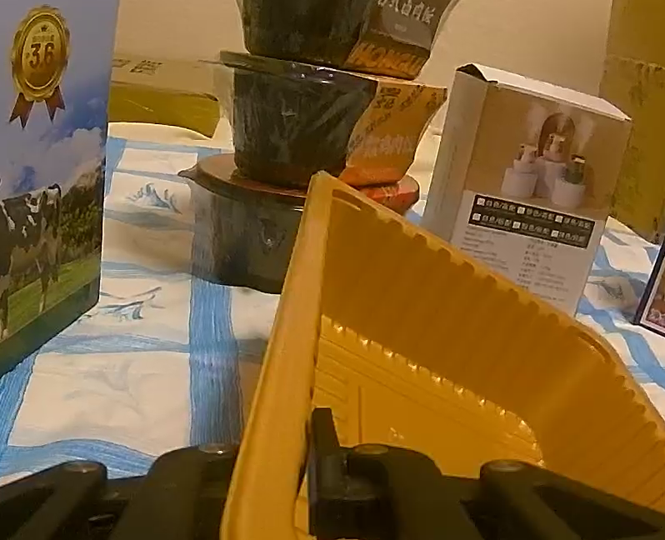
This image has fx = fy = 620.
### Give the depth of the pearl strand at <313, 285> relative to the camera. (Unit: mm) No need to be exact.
Not in view

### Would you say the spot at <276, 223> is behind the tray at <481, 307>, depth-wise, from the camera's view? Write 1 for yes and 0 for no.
1

